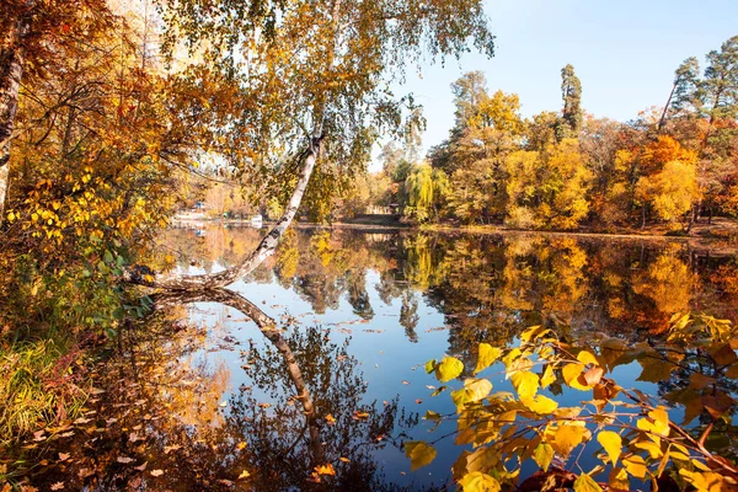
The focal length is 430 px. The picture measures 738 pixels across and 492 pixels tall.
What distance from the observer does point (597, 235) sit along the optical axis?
41375 mm

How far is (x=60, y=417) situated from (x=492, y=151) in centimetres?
4927

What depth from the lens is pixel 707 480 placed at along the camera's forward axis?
3.12 feet

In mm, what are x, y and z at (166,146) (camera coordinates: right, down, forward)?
(-2486, -1217, 5227)

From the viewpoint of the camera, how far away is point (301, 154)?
10.9m

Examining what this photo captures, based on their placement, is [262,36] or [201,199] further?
[201,199]

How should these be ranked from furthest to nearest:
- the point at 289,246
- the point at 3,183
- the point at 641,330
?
1. the point at 289,246
2. the point at 641,330
3. the point at 3,183

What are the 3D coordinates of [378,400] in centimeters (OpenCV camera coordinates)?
(11, 189, 520)

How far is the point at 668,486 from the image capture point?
1.38 metres

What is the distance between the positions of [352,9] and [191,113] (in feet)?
23.7

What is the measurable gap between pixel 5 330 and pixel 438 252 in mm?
21000

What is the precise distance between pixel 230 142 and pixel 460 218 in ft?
175

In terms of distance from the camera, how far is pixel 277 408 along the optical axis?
479cm

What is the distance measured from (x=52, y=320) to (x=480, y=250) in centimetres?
2215

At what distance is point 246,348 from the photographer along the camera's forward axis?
7.05 metres

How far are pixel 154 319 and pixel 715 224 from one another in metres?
48.6

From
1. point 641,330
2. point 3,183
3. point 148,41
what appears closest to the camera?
point 3,183

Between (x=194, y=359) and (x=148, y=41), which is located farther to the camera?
(x=148, y=41)

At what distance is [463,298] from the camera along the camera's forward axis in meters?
11.6

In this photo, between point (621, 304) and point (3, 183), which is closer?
point (3, 183)

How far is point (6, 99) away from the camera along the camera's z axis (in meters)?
3.93

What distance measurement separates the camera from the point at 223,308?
33.1ft

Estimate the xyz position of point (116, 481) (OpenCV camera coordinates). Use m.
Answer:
(-2.02, 1.88, 3.40)
